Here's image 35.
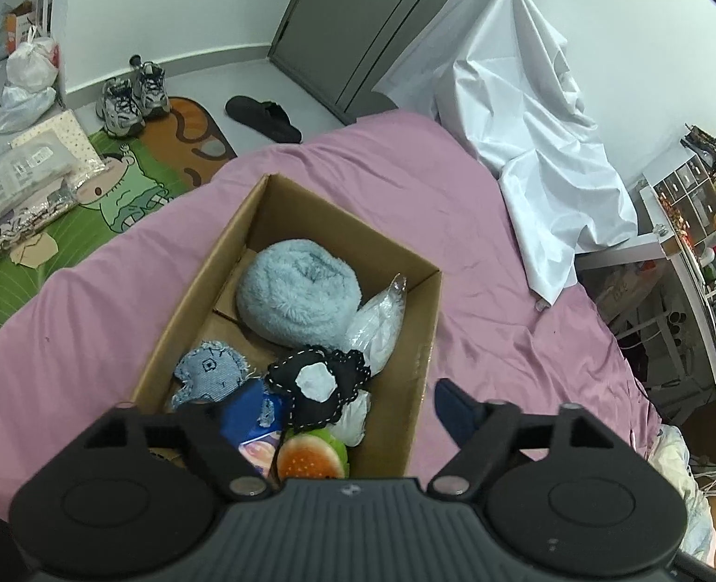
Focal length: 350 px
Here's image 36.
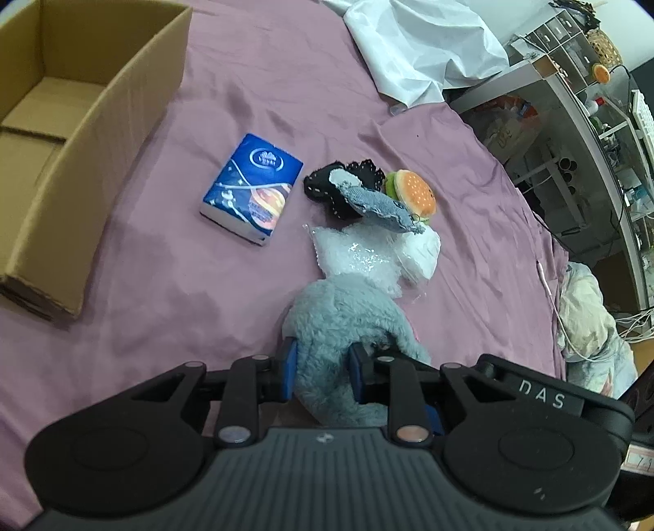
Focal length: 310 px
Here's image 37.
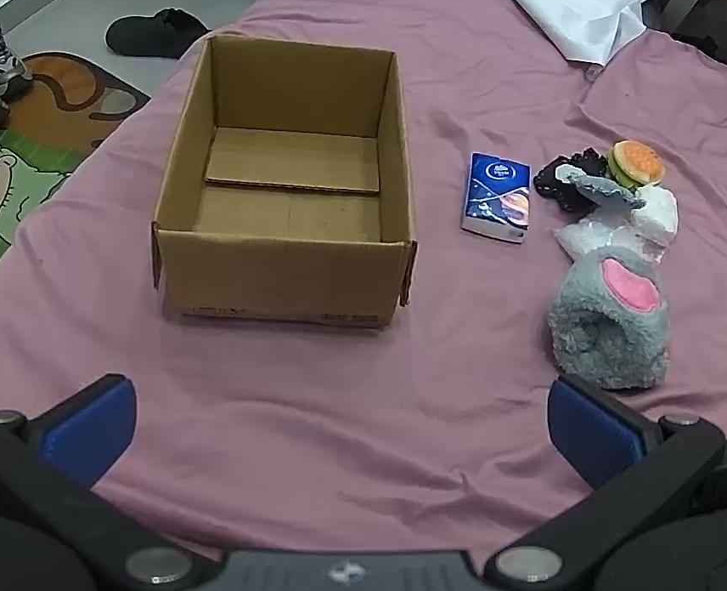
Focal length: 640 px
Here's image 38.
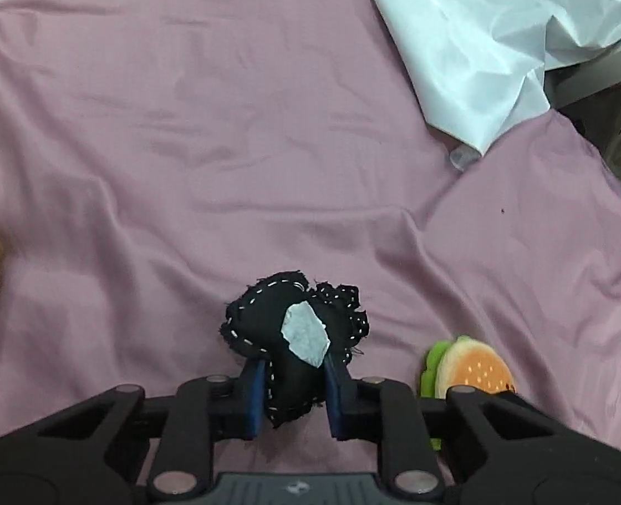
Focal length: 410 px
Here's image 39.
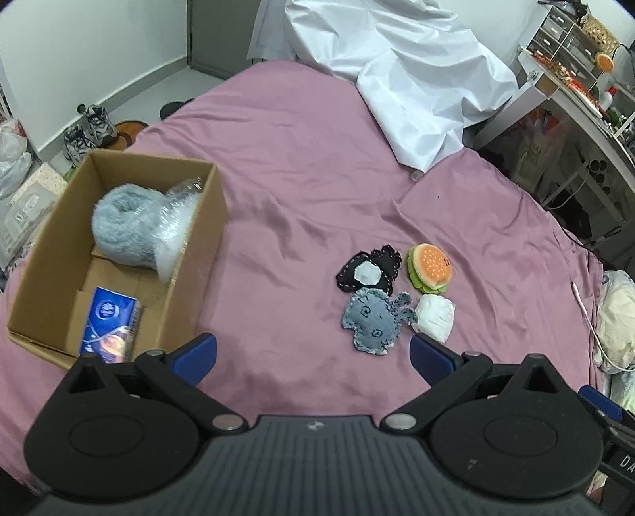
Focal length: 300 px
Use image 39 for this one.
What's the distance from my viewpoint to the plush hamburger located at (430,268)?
As far as I can tell, the plush hamburger located at (430,268) is 30.0 cm from the camera.
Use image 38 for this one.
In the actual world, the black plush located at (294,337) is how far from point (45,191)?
The black plush located at (294,337) and point (45,191) are 13.3 cm apart.
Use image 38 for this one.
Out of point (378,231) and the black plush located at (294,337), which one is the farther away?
Comparing how far point (378,231) and the black plush located at (294,337) are from the camera, the farther is point (378,231).
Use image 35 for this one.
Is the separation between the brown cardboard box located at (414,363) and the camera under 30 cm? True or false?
true
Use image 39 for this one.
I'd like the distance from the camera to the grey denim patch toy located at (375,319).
The distance between the lens and the grey denim patch toy located at (375,319) is 26.4 cm.
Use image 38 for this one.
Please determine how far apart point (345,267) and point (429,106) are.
As the crow flies, point (345,267) to point (429,106) is 13.9 cm.
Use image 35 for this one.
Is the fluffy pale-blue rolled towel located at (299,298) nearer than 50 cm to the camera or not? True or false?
true
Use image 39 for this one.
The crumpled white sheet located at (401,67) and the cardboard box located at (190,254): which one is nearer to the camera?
From the camera's viewpoint, the closer of the crumpled white sheet located at (401,67) and the cardboard box located at (190,254) is the cardboard box.
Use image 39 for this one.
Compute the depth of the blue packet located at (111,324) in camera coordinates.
The blue packet located at (111,324) sits 21.5 cm from the camera.
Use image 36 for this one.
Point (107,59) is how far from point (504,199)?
As the crow flies, point (504,199) to point (107,59) is 55.2 cm.
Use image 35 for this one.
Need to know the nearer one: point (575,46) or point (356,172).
Looking at point (575,46) and point (356,172), what sits nearer the lens is point (356,172).
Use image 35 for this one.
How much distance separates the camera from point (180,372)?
In camera coordinates, point (180,372) has a depth of 19.6 cm.
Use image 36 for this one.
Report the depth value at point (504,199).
The distance between the lens and point (504,199) is 43.6 cm.
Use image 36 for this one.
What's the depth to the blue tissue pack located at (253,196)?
The depth of the blue tissue pack located at (253,196) is 18.8 cm.
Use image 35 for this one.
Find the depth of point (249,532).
As far as I can tell, point (249,532) is 4.5 cm from the camera.
